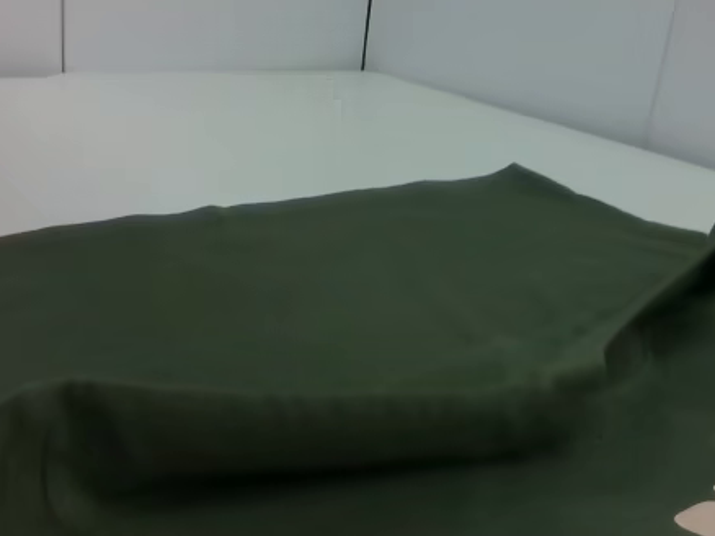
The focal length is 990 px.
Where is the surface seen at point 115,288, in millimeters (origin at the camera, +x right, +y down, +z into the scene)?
(-115, 10, 472)

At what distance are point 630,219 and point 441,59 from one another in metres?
0.518

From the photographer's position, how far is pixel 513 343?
1.494 ft

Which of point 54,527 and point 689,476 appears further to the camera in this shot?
point 689,476

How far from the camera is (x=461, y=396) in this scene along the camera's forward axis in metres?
0.344

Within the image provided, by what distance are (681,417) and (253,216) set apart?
29.7 centimetres

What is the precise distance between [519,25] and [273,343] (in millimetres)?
724

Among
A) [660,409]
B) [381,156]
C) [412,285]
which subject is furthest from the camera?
[381,156]

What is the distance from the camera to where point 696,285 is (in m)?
0.515

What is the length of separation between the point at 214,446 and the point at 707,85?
0.746m

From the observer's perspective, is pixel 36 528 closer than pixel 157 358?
Yes

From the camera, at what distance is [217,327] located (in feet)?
1.449

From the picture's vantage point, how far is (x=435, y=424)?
1.103 ft

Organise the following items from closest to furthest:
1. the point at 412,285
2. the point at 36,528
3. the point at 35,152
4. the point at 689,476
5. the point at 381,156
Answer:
the point at 36,528, the point at 689,476, the point at 412,285, the point at 35,152, the point at 381,156

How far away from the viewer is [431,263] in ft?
1.839

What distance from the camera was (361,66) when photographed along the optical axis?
1.232 m

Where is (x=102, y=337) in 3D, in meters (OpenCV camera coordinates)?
(-0.108, 0.029, 0.419)

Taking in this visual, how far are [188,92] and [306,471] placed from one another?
699 millimetres

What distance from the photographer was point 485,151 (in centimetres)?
87.4

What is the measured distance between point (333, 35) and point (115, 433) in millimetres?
955

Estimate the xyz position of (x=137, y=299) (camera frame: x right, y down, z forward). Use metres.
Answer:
(-0.102, 0.015, 0.462)

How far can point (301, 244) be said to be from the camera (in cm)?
56.4

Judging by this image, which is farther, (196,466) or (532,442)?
(532,442)
